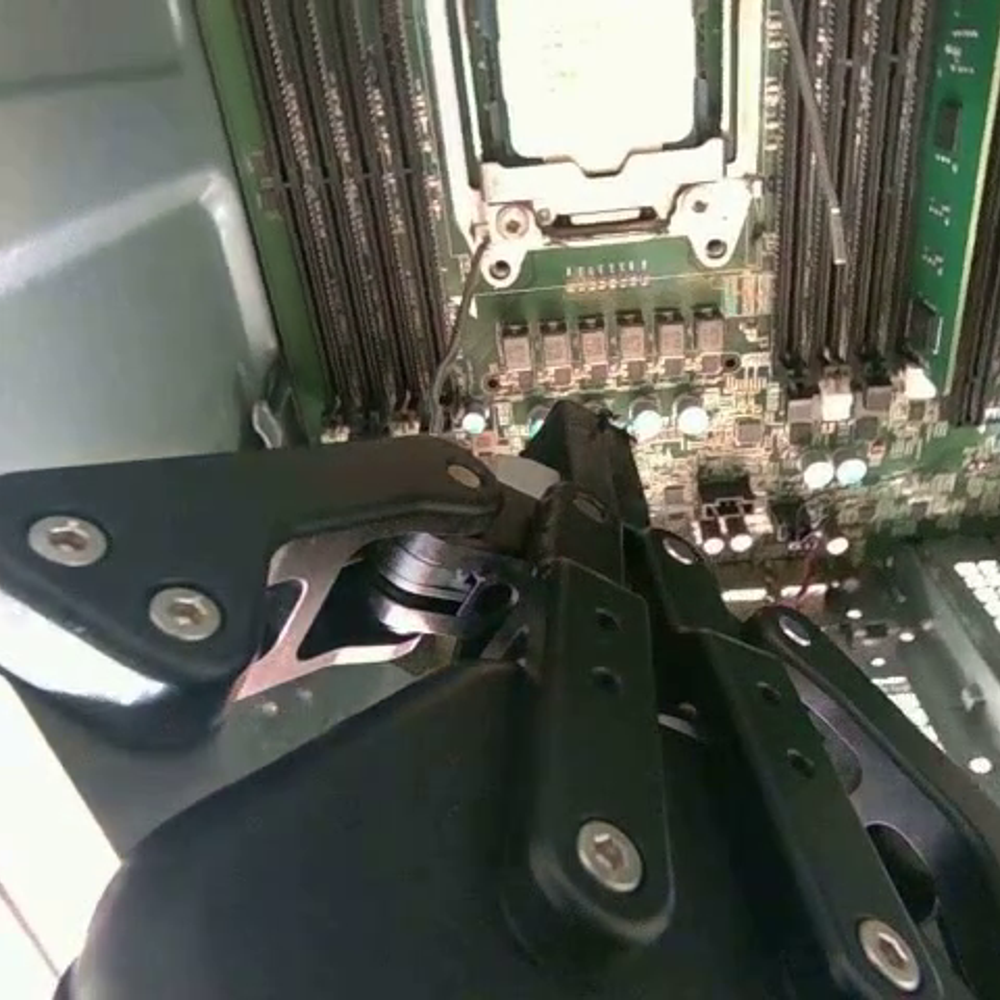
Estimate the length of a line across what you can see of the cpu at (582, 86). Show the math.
Actual size ≈ 4.5 cm
Edges: (501, 86), (694, 86)
Size in pixels = 694 − 501 = 193 px
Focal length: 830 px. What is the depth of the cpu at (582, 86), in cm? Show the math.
Depth = focal length × actual size / size in pixels = 830 × 4.5 / 193 = 19.4 cm
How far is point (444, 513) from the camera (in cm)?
10.9
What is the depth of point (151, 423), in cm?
16.9
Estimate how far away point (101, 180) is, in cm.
15.1
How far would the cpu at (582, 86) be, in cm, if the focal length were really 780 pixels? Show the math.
Depth = focal length × actual size / size in pixels = 780 × 4.5 / 193 = 18.2 cm
